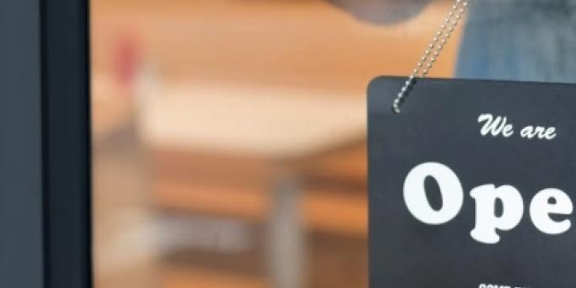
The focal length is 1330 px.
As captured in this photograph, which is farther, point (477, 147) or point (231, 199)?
point (231, 199)

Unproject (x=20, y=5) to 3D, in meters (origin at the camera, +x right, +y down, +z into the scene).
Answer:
(-0.22, -0.11, 1.08)

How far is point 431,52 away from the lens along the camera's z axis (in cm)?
94

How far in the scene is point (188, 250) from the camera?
3.71ft

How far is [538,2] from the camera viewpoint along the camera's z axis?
0.91 m

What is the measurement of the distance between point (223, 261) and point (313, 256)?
0.11m

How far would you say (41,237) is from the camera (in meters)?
1.10

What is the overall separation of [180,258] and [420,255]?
0.93ft

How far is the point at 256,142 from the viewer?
1067 mm

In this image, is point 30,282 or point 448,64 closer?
point 448,64

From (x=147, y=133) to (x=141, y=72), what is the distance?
53mm

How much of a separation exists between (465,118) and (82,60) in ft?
1.15

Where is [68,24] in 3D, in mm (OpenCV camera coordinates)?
(-178, -97, 1082)

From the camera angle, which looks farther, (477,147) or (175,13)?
(175,13)

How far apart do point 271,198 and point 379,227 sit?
0.17 m

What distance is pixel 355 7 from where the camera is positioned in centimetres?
98

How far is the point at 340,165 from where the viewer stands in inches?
39.0

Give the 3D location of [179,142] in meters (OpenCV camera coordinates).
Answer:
(-0.09, 0.00, 1.11)

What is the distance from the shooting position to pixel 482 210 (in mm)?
897

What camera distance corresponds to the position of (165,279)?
3.77 feet

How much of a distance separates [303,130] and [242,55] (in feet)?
0.27
